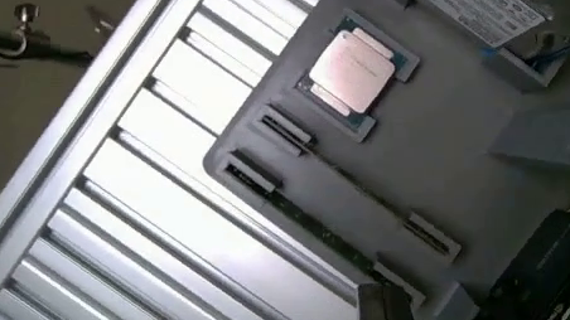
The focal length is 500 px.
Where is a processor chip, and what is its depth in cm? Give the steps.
Position in the image: (352, 69)
Edges: (328, 103), (375, 40)
Span in the image = sqrt((375 - 328)**2 + (103 - 40)**2) = 79 px
True span ~ 4.8 cm
Distance = focal length * true span / span in the image = 500 * 4.8 / 79 = 30.4 cm
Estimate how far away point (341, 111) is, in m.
0.306
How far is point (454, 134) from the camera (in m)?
0.317
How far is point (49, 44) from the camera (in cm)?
55.2
